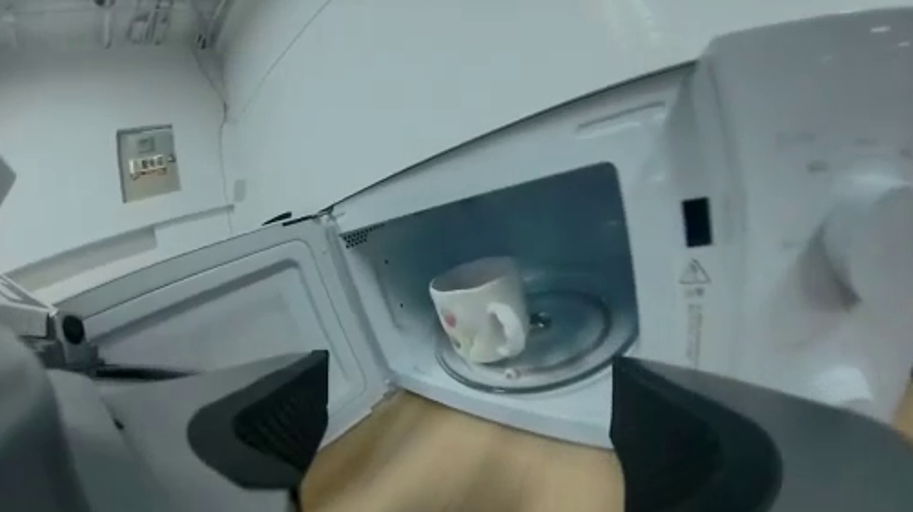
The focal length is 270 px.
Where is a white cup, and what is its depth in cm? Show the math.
Pixel: (478, 308)
Edges: (442, 326), (525, 298)
Size in pixels = √((525 - 442)² + (326 - 298)²) = 88 px
True size ≈ 8.8 cm
Depth = focal length × true size / size in pixels = 270 × 8.8 / 88 = 27.0 cm
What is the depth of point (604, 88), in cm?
10.9
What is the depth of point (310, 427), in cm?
6.2
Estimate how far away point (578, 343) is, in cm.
26.4
